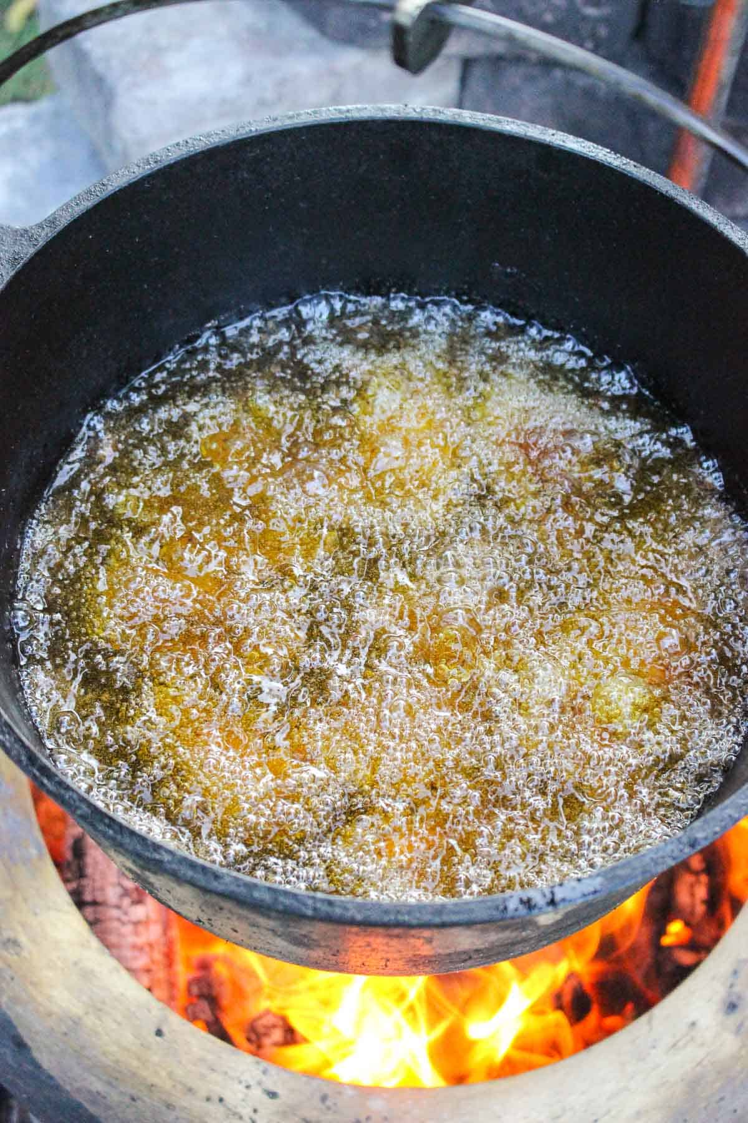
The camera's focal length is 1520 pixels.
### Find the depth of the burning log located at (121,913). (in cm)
About 79.2 cm.

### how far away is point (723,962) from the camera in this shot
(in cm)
About 77.4 cm.

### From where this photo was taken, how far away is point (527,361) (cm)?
About 84.7 cm.

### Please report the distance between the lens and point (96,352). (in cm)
About 80.0 cm.

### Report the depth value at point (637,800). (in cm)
About 71.2 cm.

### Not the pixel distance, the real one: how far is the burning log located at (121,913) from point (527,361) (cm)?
About 37.0 cm.

